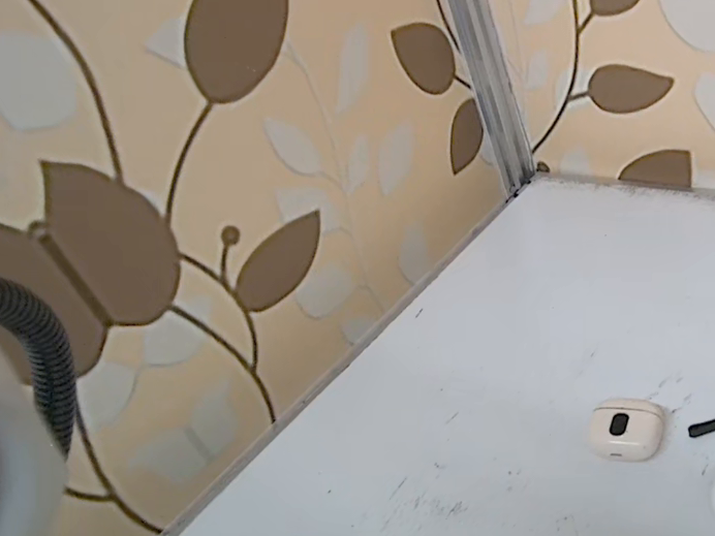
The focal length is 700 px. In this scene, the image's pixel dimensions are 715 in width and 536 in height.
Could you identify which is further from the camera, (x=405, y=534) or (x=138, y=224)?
(x=138, y=224)

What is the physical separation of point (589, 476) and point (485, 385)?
0.451 feet

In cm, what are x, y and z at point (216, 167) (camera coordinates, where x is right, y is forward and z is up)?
(-10.9, 66.6, 8.1)

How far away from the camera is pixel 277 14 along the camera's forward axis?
2.234ft

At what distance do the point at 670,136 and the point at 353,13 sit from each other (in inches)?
13.66

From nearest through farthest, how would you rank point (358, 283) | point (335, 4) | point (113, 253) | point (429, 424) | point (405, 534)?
point (405, 534), point (429, 424), point (113, 253), point (335, 4), point (358, 283)

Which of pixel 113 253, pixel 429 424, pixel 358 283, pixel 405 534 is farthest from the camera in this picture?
pixel 358 283

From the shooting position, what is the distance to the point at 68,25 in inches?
23.06

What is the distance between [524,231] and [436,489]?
1.061 feet

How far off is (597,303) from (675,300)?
71mm

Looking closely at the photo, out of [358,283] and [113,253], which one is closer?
[113,253]

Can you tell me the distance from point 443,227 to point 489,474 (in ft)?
1.278

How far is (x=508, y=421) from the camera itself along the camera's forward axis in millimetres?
539

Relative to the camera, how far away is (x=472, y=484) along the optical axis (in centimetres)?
50.7

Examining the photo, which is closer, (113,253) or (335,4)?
(113,253)

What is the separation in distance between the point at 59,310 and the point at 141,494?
0.164 meters

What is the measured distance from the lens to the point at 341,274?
0.762m

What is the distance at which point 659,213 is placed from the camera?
26.47 inches

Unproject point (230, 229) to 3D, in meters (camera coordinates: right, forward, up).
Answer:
(-0.101, 0.683, 0.032)

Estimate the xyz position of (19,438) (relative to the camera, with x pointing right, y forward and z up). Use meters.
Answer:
(-0.044, 0.114, -0.022)

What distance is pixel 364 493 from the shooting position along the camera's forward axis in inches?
21.65

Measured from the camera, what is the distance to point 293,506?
0.574 meters

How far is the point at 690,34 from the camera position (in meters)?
0.621
